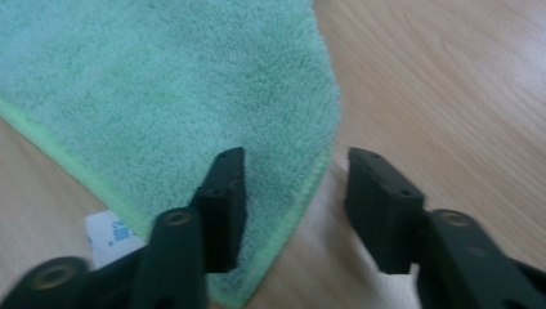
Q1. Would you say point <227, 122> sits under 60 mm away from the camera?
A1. No.

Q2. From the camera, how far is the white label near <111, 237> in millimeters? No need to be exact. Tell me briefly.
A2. The camera is separated from the white label near <111, 237> by 105 mm.

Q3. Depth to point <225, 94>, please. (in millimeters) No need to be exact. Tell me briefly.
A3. The range from the camera to point <225, 94> is 107 mm.

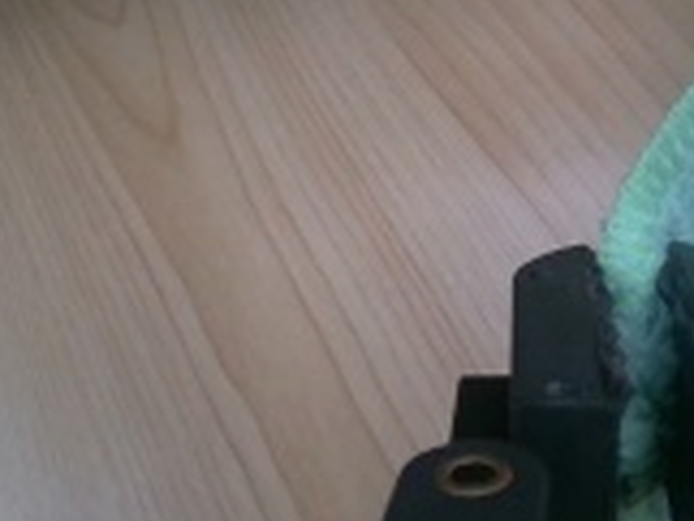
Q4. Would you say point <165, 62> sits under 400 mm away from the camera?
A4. Yes.

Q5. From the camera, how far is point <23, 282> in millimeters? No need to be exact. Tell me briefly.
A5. The camera is separated from point <23, 282> by 207 mm.

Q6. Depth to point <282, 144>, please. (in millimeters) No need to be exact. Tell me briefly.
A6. The range from the camera to point <282, 144> is 210 mm.

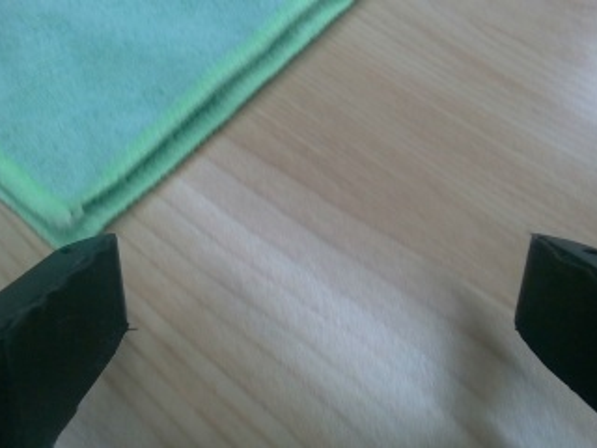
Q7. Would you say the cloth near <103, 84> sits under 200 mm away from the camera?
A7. Yes.

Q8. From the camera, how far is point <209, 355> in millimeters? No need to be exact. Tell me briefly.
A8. The camera is separated from point <209, 355> by 103 mm.

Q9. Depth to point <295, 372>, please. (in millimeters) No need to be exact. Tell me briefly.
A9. The range from the camera to point <295, 372> is 102 mm.

